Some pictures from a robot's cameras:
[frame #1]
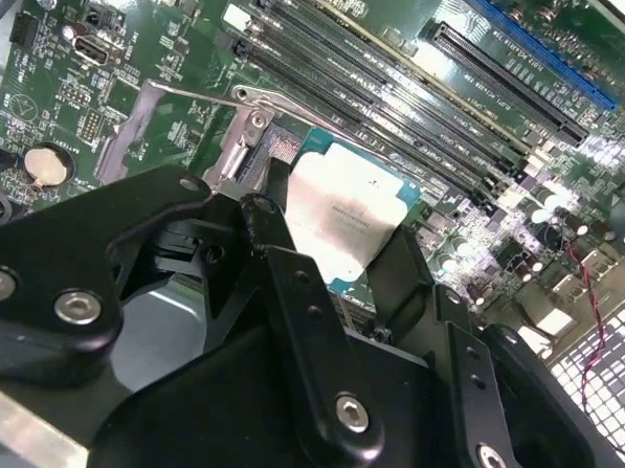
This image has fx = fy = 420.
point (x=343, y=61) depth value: 18.4cm.
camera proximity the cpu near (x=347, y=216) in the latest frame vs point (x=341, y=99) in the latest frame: The cpu near (x=347, y=216) in the latest frame.
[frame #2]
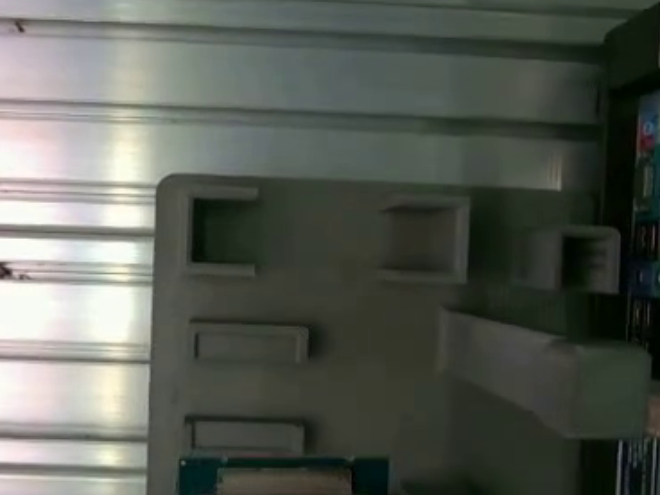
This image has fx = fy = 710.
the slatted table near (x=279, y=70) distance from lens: 35.0cm.
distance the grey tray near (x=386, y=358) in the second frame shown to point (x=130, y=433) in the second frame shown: 13.2cm.
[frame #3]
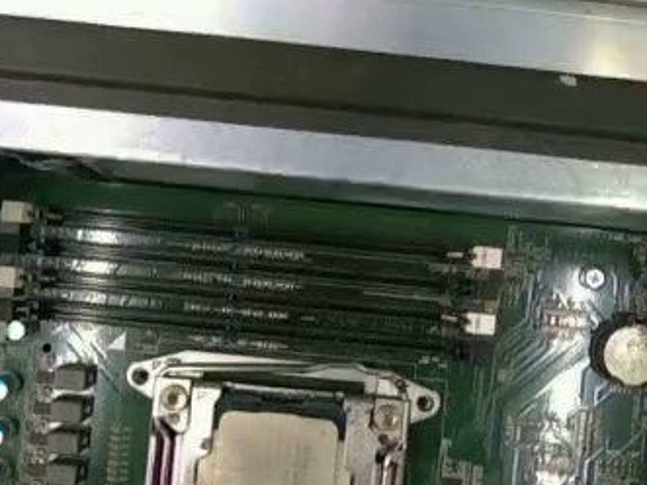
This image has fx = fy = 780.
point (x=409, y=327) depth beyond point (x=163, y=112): 15.0cm.
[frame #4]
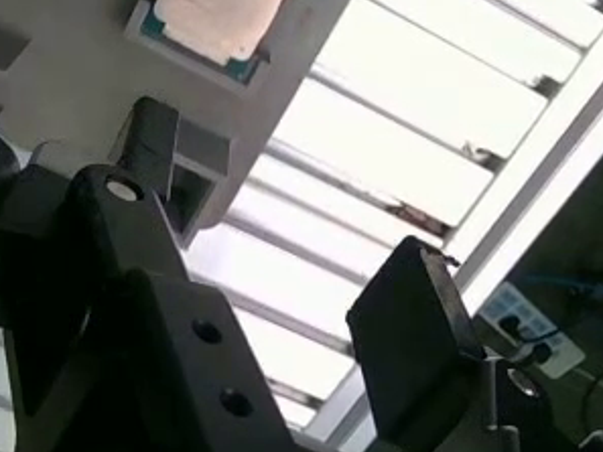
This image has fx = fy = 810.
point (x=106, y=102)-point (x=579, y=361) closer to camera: Point (x=106, y=102).
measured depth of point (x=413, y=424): 12.9cm.
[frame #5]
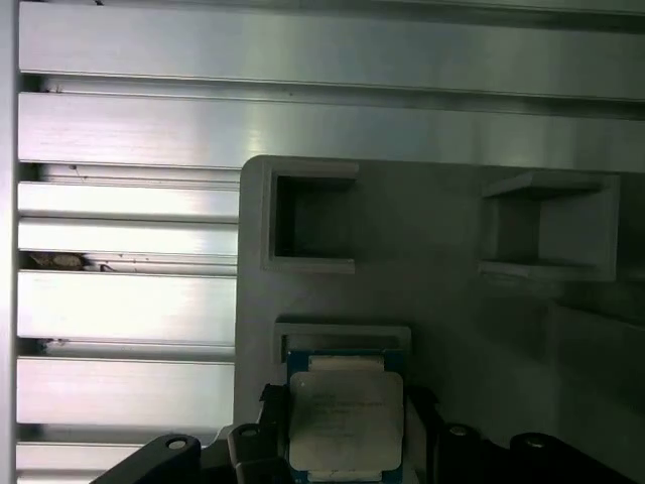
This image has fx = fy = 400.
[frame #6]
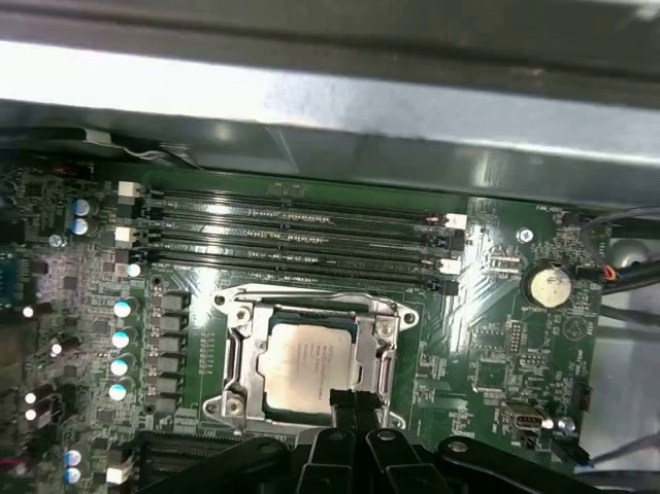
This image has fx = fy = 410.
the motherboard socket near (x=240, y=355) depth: 20.2cm.
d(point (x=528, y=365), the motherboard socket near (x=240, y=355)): 14.7cm.
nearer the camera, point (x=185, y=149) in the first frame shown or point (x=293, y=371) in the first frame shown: Point (x=293, y=371) in the first frame shown.
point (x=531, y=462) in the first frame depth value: 9.3cm.
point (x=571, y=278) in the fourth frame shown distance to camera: 135.3cm.
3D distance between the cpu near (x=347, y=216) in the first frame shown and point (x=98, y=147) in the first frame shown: 13.6cm.
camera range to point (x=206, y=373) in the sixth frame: 20.7cm.
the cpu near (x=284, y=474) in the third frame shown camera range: 25.1cm.
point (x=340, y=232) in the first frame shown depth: 14.8cm.
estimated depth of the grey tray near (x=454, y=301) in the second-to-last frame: 17.8cm.
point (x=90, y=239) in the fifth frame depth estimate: 18.0cm.
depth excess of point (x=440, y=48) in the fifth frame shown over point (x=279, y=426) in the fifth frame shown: 6.2cm.
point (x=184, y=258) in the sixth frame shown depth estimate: 20.2cm.
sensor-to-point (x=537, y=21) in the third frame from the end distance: 34.4cm.
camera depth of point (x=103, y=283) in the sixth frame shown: 20.4cm.
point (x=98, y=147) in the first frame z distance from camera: 20.3cm.
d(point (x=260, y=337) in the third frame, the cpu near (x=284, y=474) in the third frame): 4.5cm.
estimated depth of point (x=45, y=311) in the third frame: 25.5cm.
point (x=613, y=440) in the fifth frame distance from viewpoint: 18.3cm.
